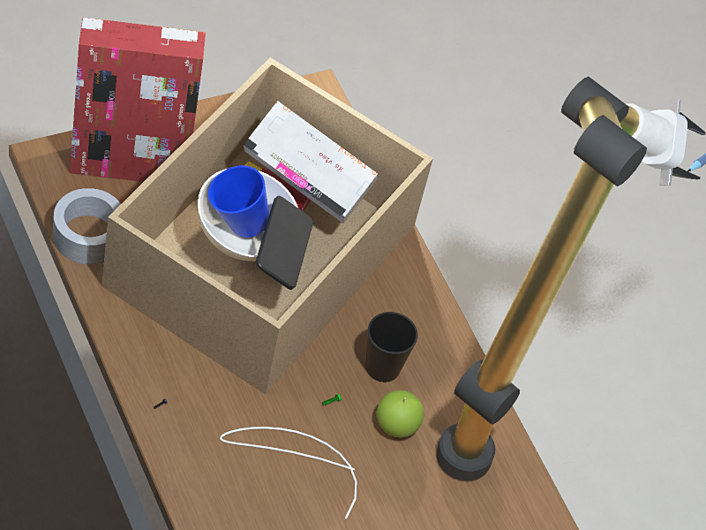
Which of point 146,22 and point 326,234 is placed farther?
point 146,22

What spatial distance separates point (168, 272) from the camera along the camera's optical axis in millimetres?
3155

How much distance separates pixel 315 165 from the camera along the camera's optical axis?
10.843ft

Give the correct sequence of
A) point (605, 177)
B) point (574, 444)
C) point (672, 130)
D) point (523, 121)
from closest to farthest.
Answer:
point (605, 177)
point (672, 130)
point (574, 444)
point (523, 121)

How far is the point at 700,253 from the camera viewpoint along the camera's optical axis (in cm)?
439.4

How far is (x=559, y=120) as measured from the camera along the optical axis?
4547 millimetres

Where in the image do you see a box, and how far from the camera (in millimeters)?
[133,97], 3255 millimeters

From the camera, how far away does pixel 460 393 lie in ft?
10.016

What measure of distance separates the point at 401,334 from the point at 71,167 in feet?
1.905

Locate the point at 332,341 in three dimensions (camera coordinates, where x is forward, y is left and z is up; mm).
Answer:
(3290, 31, -113)

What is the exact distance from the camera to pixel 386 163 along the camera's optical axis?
3.361 m

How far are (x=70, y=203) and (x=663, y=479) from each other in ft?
4.390

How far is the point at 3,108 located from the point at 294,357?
1.340 meters

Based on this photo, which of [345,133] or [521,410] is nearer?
[345,133]

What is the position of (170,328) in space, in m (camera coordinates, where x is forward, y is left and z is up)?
(3.251, 0.267, -0.093)

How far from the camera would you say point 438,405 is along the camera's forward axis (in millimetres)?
3250

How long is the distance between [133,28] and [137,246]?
317 mm

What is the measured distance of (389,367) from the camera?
3.217 m
